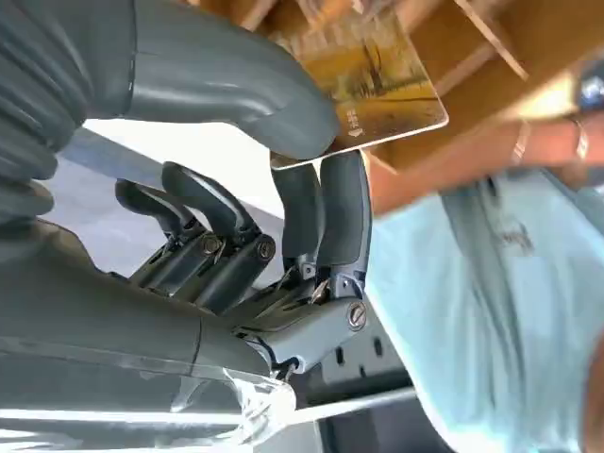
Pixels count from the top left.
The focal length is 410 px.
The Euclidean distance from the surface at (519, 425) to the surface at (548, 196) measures 28cm.
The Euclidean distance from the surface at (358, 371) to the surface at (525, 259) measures 61cm.
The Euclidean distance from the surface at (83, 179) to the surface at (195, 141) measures 147cm.
